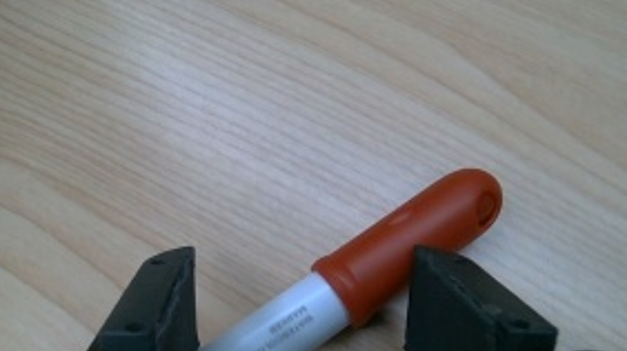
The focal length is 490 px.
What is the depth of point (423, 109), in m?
0.134
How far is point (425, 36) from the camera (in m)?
0.142
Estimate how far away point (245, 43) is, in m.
0.145
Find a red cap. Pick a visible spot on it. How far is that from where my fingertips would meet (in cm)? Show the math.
Where the fingertips would meet: pixel (299, 277), depth ≈ 11.2 cm
Red cap: pixel (443, 218), depth ≈ 9.4 cm
Forward = object depth - fingertip depth = 9.4 - 11.2 = -1.8 cm
Right of the fingertips ≈ 2.6 cm
Down from the fingertips ≈ -1.2 cm
Distance = sqrt(forward^2 + right^2 + down^2) = sqrt((-1.8)^2 + 2.6^2 + (-1.2)^2) = 3.4 cm
